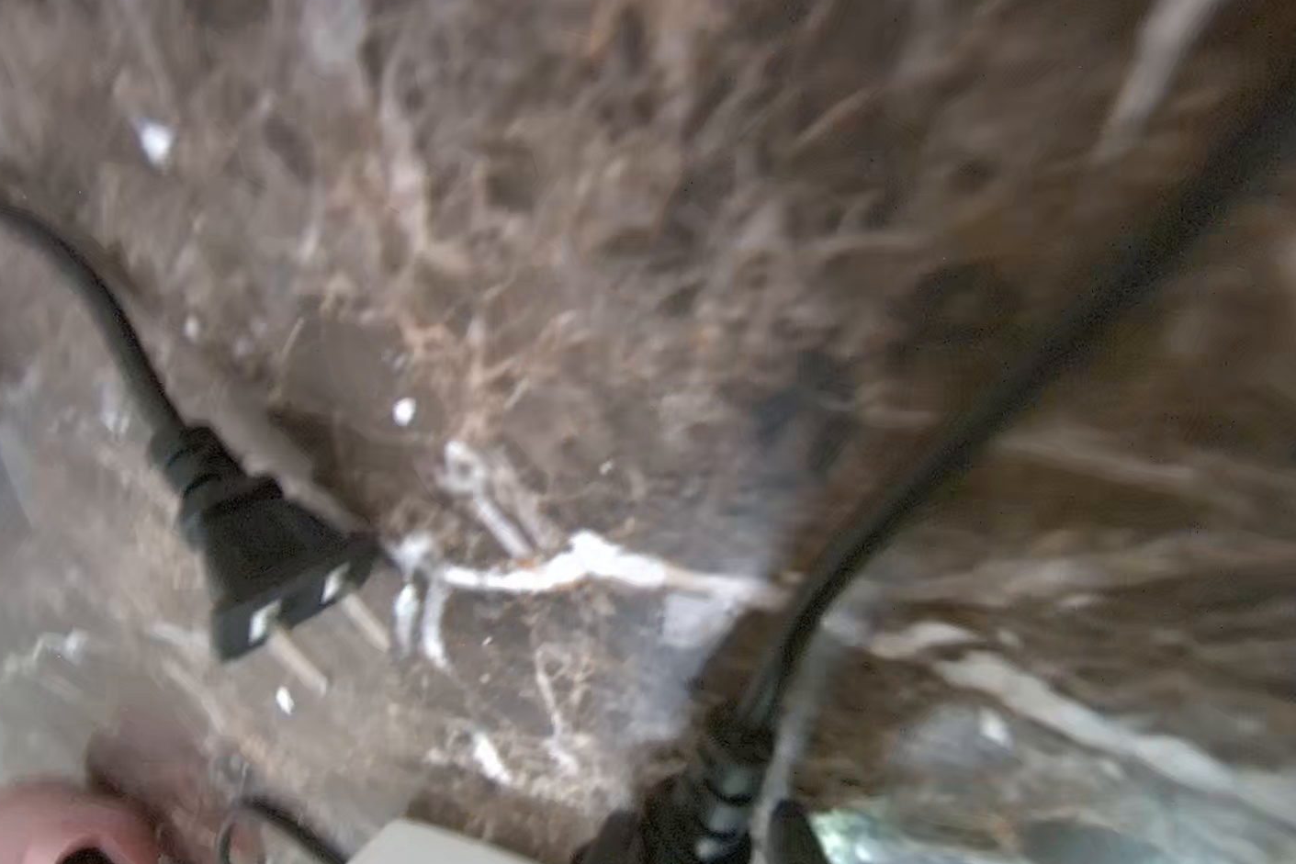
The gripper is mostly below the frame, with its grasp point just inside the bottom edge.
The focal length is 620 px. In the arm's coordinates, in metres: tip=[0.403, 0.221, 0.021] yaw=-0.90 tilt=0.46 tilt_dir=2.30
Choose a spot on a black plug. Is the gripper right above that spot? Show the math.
Black plug: at (282, 563)
Going straight down, the gripper lands at: (710, 836)
Offset right in the picture ~ -0.078 m
Offset up in the picture ~ 0.029 m
Picture right, in the arm's axes = (cos(yaw), sin(yaw)) = (cos(-0.90), sin(-0.90)) = (0.622, -0.783)
Picture up, in the arm's axes = (-sin(yaw), cos(yaw)) = (0.783, 0.622)
Move = offset right * picture right + offset up * picture up = -0.078 * (0.622, -0.783) + 0.029 * (0.783, 0.622) = (-0.026, 0.079) m
Goal = tip + move = (0.403, 0.221) + (-0.026, 0.079) = (0.377, 0.300) m
Length of the move = sqrt((-0.026)**2 + 0.079**2) = 0.083 m
Lined up (within 0.02 m)? 0.083 >= 0.02, so no
